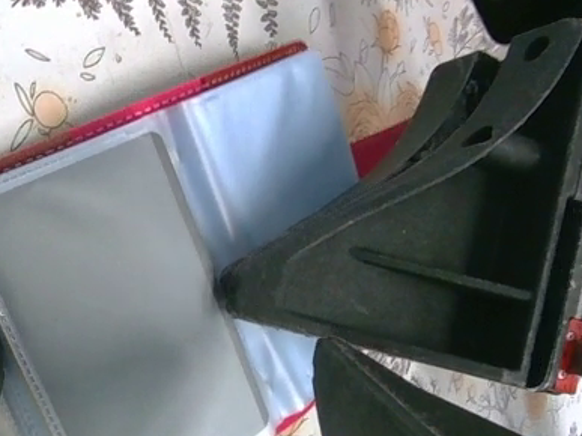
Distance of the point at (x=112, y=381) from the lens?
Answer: About 0.155 m.
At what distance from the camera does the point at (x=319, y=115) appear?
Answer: About 0.218 m.
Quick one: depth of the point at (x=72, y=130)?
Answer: About 0.163 m.
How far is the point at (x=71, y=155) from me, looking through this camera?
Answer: About 0.153 m.
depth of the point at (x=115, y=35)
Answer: About 0.181 m.
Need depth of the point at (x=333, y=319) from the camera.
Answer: About 0.170 m.
